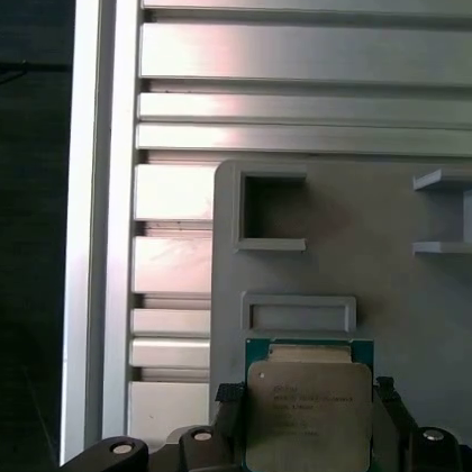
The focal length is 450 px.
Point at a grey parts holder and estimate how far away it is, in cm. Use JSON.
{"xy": [469, 201], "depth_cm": 23.4}
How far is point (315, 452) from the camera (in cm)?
15.0
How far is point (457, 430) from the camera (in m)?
0.238
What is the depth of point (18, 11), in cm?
113.2
